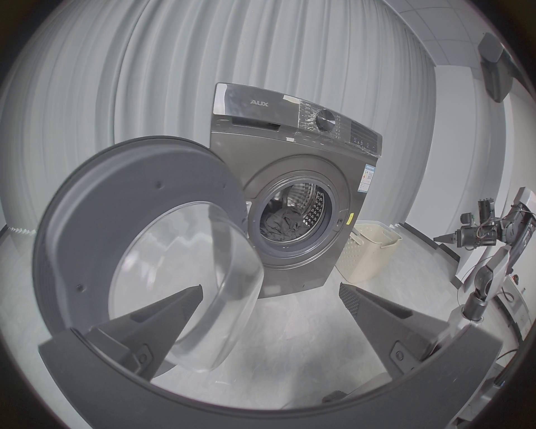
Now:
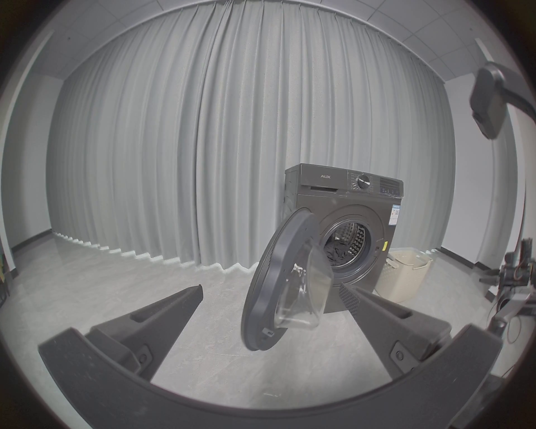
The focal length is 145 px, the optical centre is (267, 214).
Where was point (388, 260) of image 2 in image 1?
[351, 234]
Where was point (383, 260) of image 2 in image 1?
[346, 236]
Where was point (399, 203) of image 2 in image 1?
[374, 163]
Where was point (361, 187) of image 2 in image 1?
[320, 127]
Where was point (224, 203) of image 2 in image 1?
hidden
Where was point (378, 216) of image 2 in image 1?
[344, 177]
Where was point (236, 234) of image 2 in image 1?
hidden
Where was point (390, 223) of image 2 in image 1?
[360, 189]
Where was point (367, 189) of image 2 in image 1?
[330, 133]
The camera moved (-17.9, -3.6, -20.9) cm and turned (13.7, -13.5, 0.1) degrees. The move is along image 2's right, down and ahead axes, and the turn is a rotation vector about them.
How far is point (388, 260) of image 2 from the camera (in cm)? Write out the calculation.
Same point in image 1: (351, 234)
Lens distortion: too large to triangulate
Depth ≈ 82.6 cm
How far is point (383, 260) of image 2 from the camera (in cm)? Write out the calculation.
Same point in image 1: (346, 236)
Lens distortion: too large to triangulate
Depth ≈ 67.7 cm
